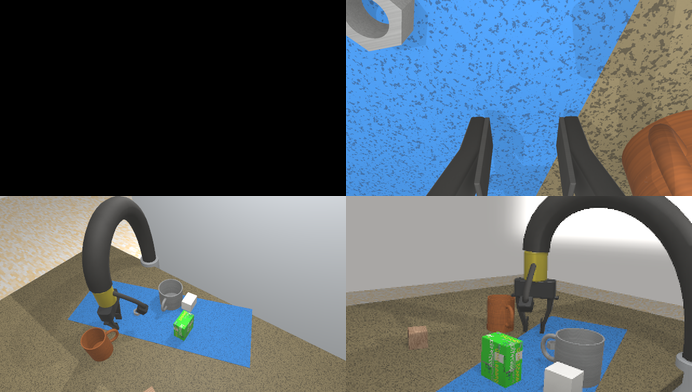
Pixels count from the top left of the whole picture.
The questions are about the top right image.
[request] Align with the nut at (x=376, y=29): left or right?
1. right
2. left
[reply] 2
